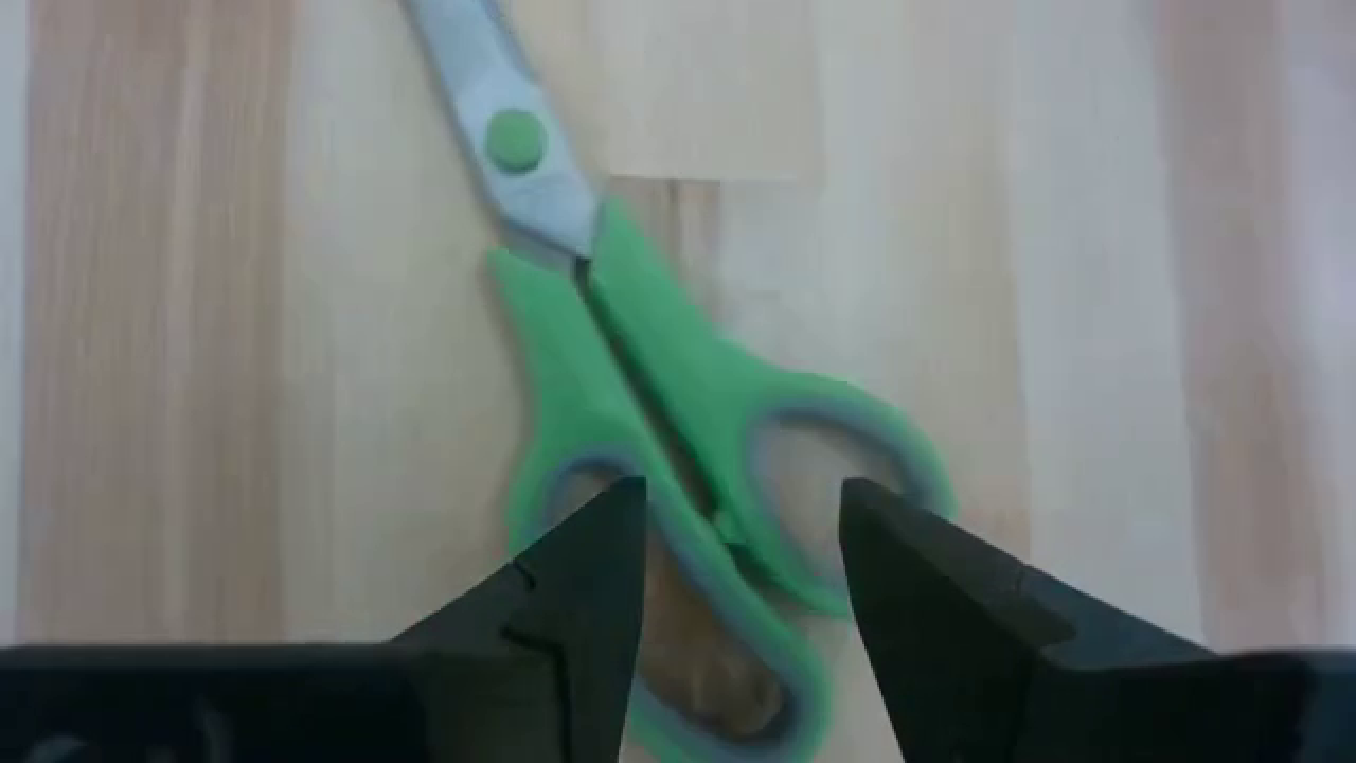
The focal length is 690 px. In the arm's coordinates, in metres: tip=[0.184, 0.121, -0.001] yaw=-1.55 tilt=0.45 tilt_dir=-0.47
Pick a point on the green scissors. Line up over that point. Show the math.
Green scissors: at (590, 287)
Where the gripper would land: (730, 496)
Error right in the picture ~ -0.024 m
Error up in the picture ~ 0.037 m
Picture right, in the arm's axes = (cos(yaw), sin(yaw)) = (cos(-1.55), sin(-1.55)) = (0.021, -1.000)
Picture up, in the arm's axes = (-sin(yaw), cos(yaw)) = (1.000, 0.021)
Move = error right * picture right + error up * picture up = -0.024 * (0.021, -1.000) + 0.037 * (1.000, 0.021) = (0.036, 0.025) m
New position = tip + move = (0.184, 0.121) + (0.036, 0.025) = (0.220, 0.146) m
Distance to move = sqrt(0.036**2 + 0.025**2) = 0.044 m
Lined up before moving (within 0.02 m)? 0.044 >= 0.02, so no
